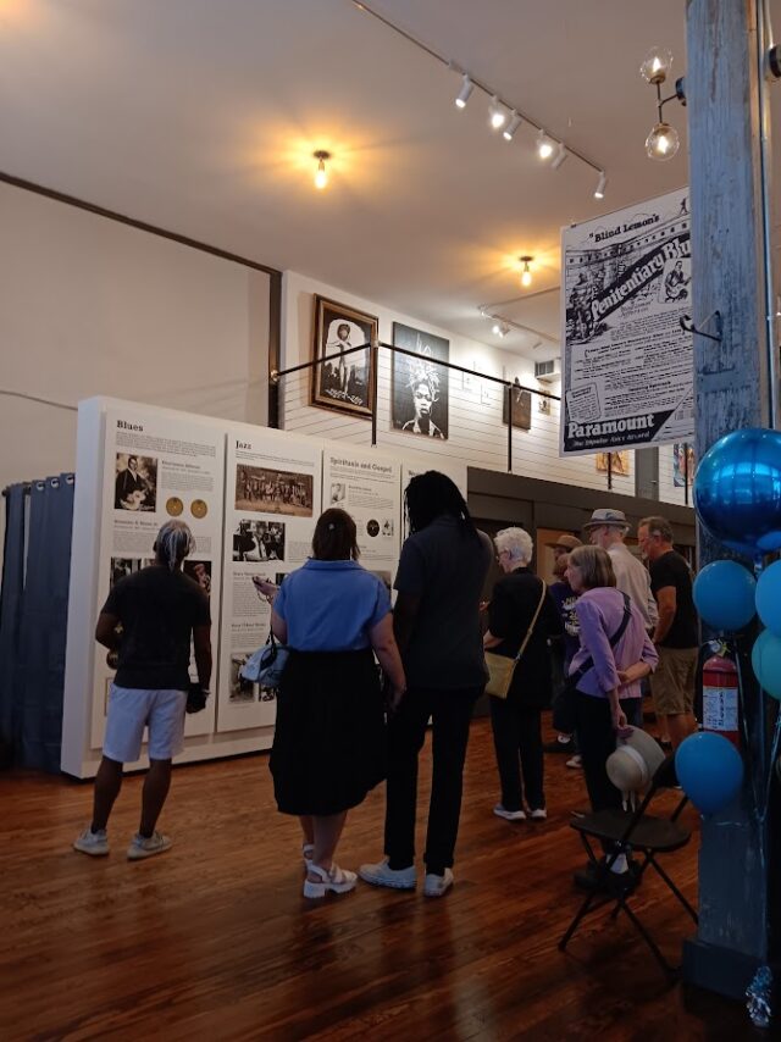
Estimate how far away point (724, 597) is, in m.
2.646
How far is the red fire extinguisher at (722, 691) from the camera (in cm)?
270.5
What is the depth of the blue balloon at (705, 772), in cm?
257.0
